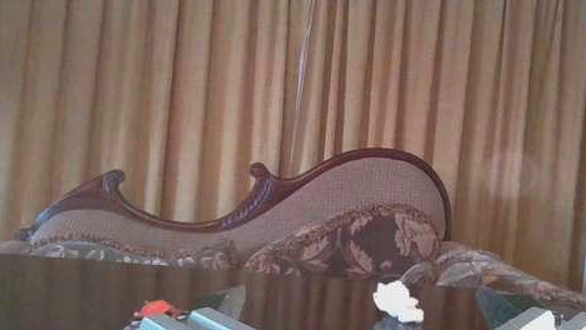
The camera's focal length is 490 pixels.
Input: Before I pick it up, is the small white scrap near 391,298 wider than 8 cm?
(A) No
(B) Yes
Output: (A) No
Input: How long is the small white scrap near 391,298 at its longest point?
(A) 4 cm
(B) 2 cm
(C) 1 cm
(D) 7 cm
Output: (D) 7 cm
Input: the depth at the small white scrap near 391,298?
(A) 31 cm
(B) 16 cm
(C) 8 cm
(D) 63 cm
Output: (D) 63 cm
